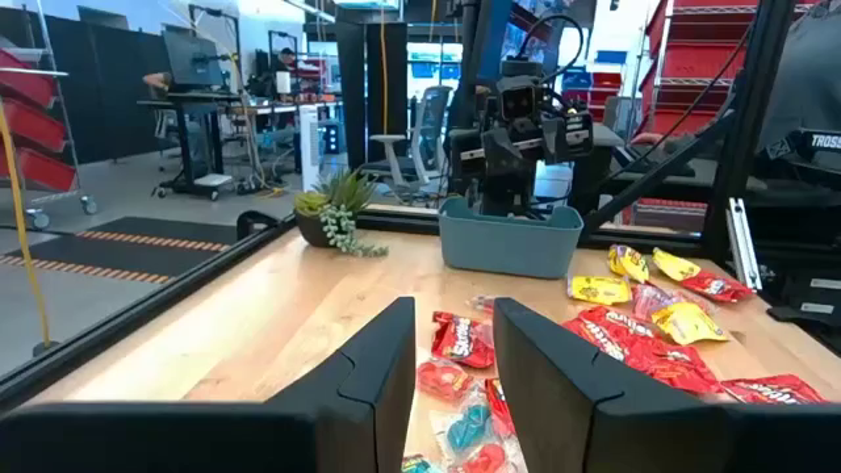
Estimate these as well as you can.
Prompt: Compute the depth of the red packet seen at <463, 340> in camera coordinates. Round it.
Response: ~42 cm

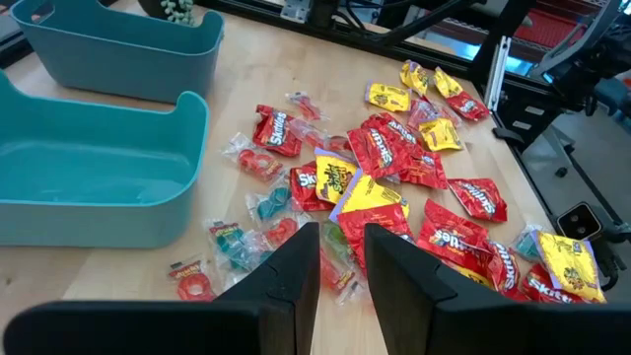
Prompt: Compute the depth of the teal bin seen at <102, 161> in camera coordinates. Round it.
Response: ~32 cm

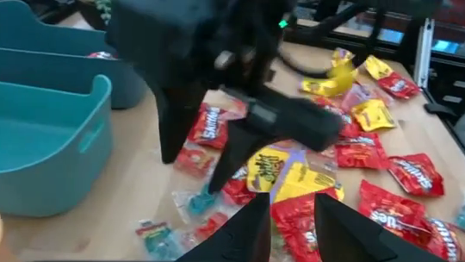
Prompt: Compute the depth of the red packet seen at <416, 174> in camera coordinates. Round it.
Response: ~36 cm

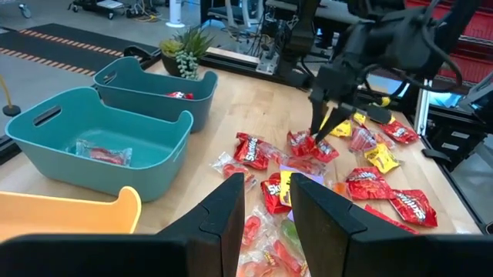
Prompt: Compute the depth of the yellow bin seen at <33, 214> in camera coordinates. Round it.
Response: ~27 cm

